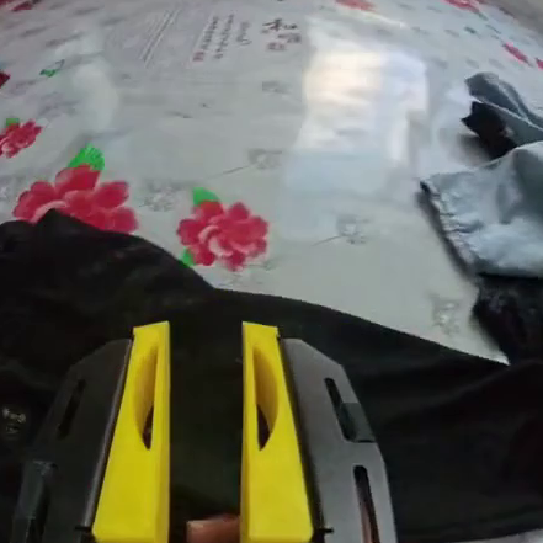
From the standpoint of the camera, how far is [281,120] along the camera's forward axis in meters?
0.52

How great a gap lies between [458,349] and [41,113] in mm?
726

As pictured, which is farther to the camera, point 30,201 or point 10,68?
point 10,68

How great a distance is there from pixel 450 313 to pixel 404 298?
65mm

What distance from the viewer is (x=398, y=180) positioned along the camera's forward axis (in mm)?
495

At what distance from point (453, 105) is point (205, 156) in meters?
0.52

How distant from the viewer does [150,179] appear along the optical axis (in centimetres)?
43.8

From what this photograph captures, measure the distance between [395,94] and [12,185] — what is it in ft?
2.20

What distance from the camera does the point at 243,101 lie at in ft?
1.75

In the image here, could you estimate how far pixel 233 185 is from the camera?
0.45 m

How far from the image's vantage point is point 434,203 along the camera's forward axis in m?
0.47

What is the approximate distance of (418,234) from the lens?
45.3cm

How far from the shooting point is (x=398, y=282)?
413 mm

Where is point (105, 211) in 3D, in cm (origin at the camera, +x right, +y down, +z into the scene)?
(-20.7, -8.4, 40.7)

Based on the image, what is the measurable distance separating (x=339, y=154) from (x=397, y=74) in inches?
12.62

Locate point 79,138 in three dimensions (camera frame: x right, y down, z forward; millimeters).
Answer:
(-283, -220, 467)

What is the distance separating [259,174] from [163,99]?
227mm

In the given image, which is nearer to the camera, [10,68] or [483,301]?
[483,301]

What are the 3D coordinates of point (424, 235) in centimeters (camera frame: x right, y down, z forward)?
(20.5, -5.2, 45.4)

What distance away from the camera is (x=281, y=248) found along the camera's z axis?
41.1cm
